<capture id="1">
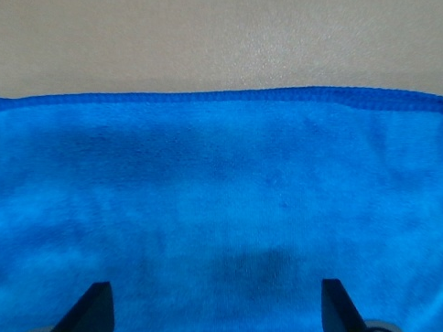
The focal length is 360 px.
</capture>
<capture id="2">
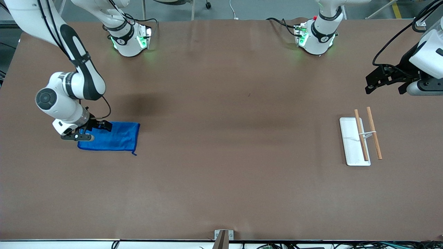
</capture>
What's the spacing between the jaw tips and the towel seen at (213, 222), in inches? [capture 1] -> About 1.4 in.
